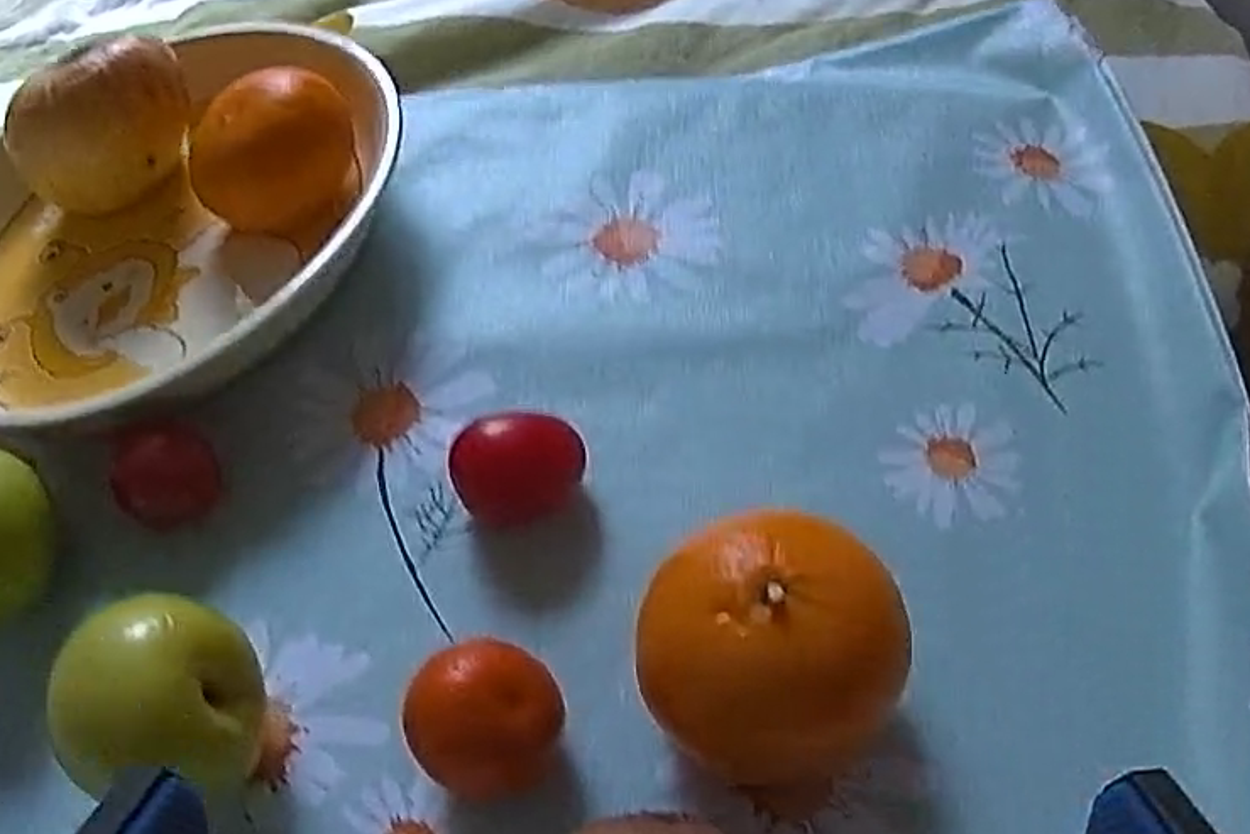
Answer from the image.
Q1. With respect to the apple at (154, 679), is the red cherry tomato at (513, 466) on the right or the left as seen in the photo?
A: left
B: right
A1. B

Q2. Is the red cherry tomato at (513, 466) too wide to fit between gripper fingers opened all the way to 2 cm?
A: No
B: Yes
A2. B

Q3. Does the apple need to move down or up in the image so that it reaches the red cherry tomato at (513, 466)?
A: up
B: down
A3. A

